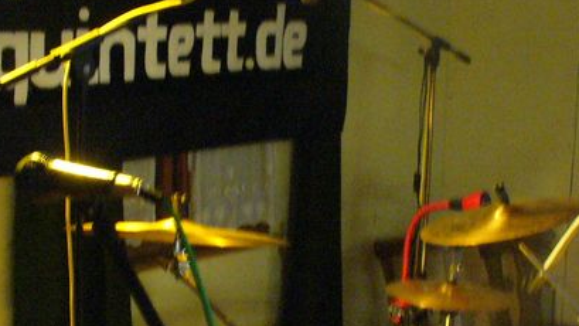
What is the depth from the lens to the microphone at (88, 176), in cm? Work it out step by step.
Edges: (14, 167), (140, 197)
Physical size across the line of sight ≈ 17.4 cm
Size in pixels = √((140 − 14)² + (197 − 167)²) = 130 px
Focal length ≈ 1210 px
Distance = focal length × physical size ÷ size in pixels = 1210 × 17.4 ÷ 130 = 162.0 cm
